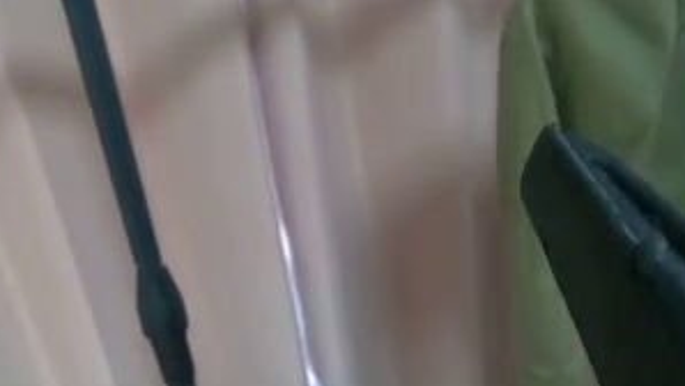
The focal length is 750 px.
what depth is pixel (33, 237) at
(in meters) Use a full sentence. Pixel (33, 237) sits 0.705 m from the camera.
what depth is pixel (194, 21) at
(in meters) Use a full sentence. Pixel (194, 21) sits 0.667 m from the camera.
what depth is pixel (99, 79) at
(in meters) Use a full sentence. Pixel (99, 79) sits 0.415 m from the camera.
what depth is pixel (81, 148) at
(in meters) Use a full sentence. Pixel (81, 148) sits 0.680 m from the camera.
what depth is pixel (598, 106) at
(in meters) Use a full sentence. Pixel (598, 106) sits 0.432 m from the camera.
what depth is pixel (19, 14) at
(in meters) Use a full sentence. Pixel (19, 14) sits 0.597 m from the camera.
